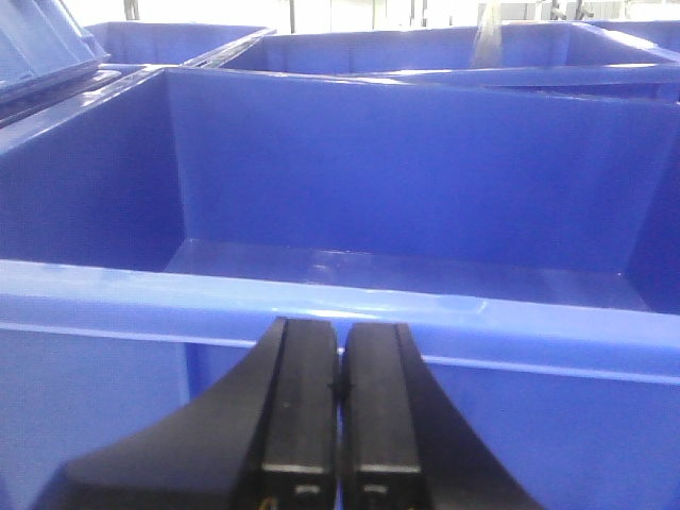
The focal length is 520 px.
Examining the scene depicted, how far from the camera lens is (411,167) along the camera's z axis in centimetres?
47.4

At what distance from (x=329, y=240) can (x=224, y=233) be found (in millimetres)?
107

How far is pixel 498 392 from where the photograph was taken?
0.158 meters

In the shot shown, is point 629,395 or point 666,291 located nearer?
point 629,395

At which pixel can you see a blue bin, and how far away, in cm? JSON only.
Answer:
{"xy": [404, 203], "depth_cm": 48.5}

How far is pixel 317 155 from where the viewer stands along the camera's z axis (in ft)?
1.592

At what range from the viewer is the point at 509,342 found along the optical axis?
151mm

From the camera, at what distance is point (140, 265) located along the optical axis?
1.304ft

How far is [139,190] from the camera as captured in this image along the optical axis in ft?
1.453

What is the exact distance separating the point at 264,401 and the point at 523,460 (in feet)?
0.433

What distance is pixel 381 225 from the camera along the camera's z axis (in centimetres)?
49.4

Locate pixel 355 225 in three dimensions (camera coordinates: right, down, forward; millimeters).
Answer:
(26, -6, 495)

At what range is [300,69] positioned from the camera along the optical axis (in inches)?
34.47

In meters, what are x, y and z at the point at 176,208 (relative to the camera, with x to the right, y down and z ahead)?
(-0.144, -0.022, 0.502)

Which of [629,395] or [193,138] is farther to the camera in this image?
[193,138]

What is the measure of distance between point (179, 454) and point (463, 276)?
0.449 metres

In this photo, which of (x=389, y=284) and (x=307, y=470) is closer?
(x=307, y=470)

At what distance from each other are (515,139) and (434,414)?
1.381 ft
